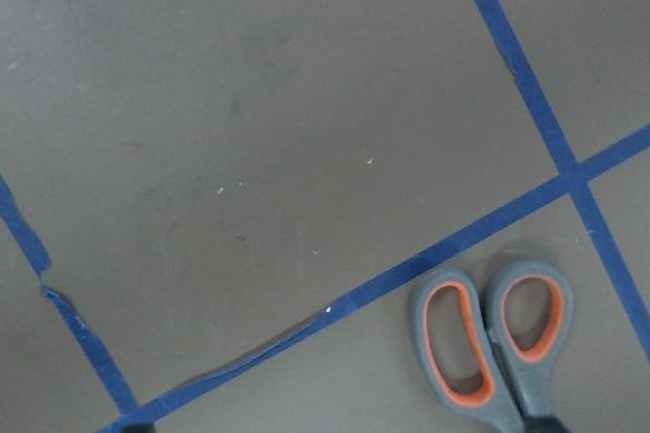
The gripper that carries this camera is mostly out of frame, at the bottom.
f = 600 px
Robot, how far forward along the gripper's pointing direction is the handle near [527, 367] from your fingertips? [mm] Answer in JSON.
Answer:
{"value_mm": 123}
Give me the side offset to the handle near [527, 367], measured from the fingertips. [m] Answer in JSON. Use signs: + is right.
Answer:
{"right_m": 0.10}
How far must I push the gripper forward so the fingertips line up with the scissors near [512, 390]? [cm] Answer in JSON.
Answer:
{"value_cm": 13}
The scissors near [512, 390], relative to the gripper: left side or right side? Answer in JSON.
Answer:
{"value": "right"}
